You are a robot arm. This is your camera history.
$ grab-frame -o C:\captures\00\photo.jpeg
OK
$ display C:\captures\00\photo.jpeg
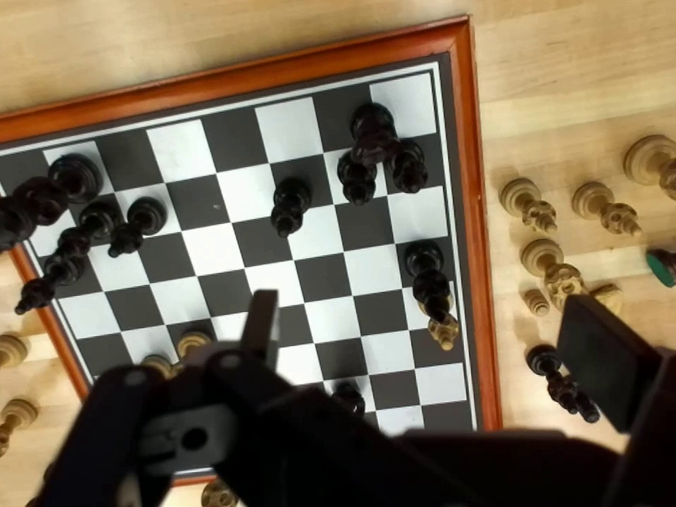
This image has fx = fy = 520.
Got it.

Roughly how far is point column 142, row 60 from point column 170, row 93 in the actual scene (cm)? 3.1
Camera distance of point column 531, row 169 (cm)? 38.6
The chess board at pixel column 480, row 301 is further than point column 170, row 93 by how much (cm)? 6.5
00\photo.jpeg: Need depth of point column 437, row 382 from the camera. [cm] 44.4
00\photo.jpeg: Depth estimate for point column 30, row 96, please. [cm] 36.8
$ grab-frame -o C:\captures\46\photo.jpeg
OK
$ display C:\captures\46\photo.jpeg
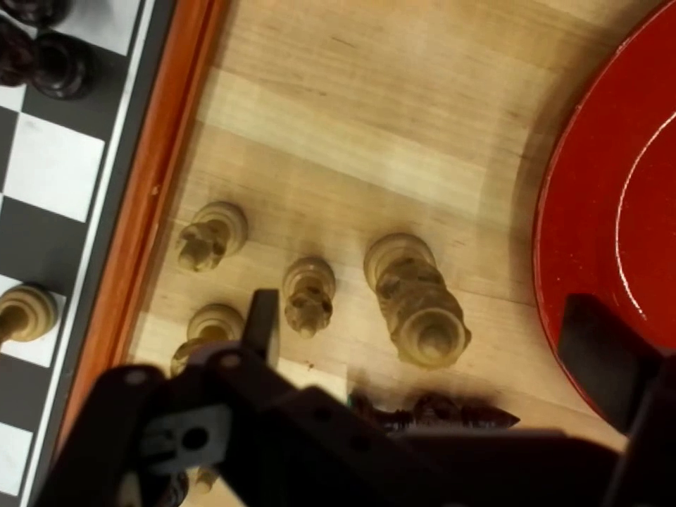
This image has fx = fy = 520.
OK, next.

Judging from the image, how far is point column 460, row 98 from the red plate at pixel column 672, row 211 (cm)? 11.8
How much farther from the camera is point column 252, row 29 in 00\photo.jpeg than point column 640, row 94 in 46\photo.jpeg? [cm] 11.0
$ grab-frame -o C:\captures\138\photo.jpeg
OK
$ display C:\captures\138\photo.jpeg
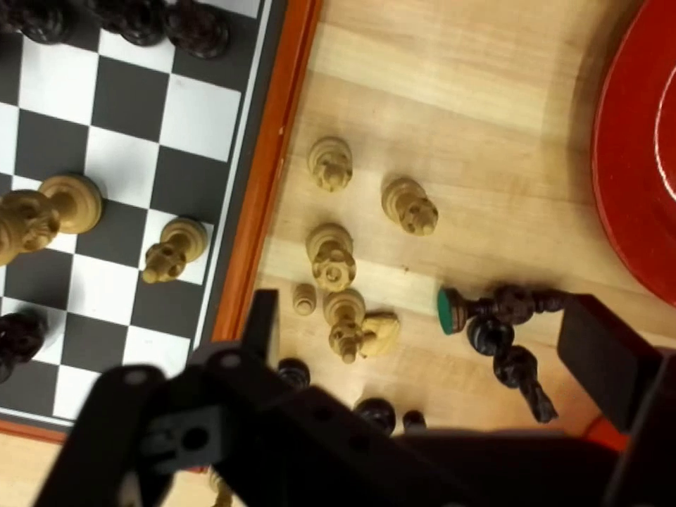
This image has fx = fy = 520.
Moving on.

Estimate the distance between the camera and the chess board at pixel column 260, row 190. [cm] 30.7
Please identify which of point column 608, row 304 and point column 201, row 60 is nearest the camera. point column 201, row 60
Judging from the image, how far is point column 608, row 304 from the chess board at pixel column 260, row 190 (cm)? 24.9
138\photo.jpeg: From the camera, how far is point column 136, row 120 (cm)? 28.9
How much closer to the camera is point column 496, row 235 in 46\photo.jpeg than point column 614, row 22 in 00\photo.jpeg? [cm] 7.8
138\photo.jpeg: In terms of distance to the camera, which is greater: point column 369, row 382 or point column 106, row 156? point column 369, row 382
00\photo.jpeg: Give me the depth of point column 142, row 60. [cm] 35.5
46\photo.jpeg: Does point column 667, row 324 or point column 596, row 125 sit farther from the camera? point column 667, row 324
